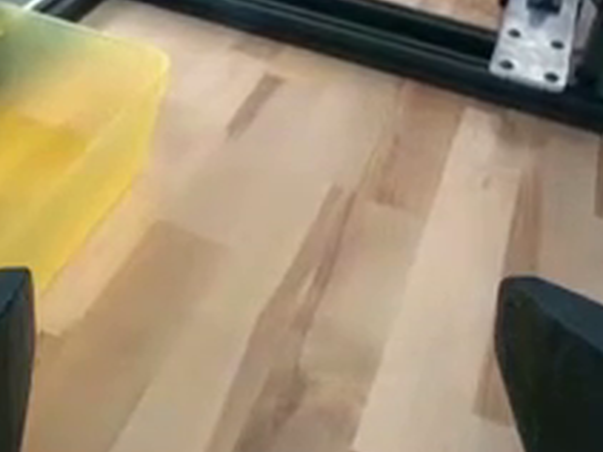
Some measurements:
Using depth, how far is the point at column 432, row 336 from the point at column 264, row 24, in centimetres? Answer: They're about 29 centimetres apart.
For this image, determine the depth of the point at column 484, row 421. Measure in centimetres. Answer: I'd say 42 centimetres.
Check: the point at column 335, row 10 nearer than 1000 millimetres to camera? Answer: yes
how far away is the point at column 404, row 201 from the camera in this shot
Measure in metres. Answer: The camera is 0.54 metres from the point at column 404, row 201.
